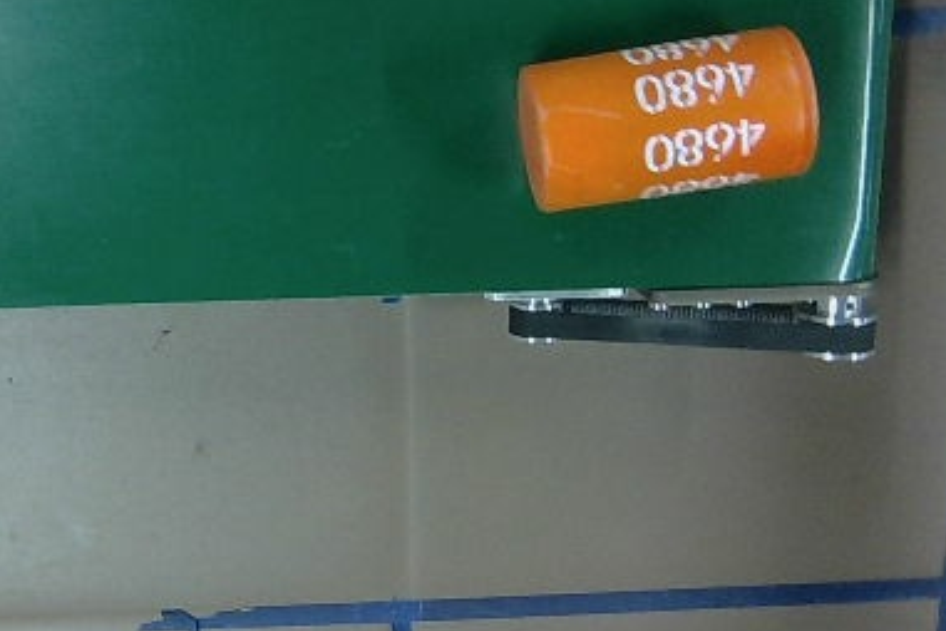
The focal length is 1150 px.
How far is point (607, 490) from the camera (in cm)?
48.2
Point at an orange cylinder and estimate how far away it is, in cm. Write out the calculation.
Position in the image: (716, 110)
Edges: (521, 140), (816, 98)
Size in the image = sqrt((816 - 521)^2 + (140 - 98)^2) = 298 px
Real size: about 9.2 cm
Distance from the camera = focal length * real size / size in the image = 1150 * 9.2 / 298 = 35.5 cm
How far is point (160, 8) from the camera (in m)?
0.366
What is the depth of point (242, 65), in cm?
37.0
